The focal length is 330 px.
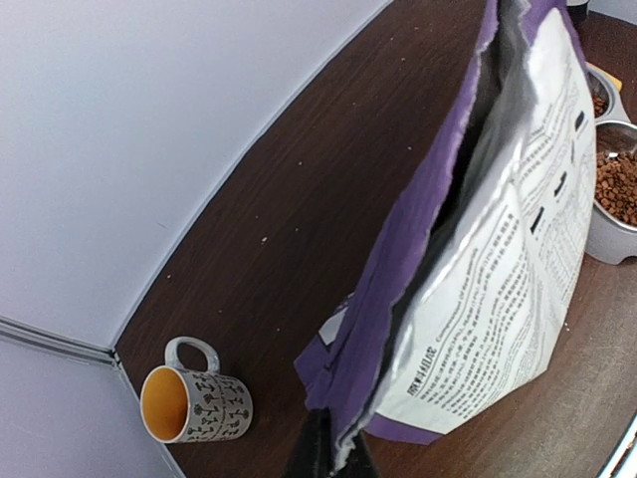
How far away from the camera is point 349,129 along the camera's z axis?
0.520 meters

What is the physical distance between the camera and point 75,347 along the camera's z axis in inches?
20.30

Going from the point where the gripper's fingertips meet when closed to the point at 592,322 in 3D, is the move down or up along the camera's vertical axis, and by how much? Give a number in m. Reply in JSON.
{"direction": "down", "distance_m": 0.023}

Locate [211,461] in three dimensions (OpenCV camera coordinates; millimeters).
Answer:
(-161, 297, 387)

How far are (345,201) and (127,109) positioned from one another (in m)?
0.380

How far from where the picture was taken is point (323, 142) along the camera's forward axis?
1.746ft

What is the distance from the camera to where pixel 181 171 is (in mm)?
562

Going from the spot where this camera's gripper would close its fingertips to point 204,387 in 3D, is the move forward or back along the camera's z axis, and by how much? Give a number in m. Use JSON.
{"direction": "forward", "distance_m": 0.238}

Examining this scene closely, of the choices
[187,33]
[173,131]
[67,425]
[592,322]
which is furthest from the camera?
[173,131]

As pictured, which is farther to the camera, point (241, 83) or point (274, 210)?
point (241, 83)

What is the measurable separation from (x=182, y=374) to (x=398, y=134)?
430 millimetres

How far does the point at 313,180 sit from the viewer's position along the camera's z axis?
50.6cm

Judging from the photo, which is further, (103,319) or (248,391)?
(103,319)

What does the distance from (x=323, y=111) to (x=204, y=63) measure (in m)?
0.231

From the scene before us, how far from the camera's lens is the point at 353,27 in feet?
2.160

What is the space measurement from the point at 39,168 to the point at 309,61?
55.1cm

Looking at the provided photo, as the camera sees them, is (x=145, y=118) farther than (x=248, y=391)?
Yes

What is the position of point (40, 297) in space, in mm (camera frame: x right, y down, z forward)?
(-514, 86, 446)

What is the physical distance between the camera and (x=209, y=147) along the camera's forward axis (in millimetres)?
579

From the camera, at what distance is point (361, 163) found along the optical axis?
0.480m

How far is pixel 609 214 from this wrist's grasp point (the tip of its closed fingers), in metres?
0.329

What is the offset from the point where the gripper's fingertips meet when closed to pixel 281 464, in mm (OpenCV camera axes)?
(-57, 209, 257)

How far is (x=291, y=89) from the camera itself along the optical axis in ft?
2.089

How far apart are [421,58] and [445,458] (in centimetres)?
61.3

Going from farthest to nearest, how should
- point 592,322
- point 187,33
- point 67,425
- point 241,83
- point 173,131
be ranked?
point 241,83
point 173,131
point 187,33
point 67,425
point 592,322

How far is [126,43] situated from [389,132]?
0.437 metres

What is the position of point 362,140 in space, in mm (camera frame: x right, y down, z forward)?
(55, -167, 497)
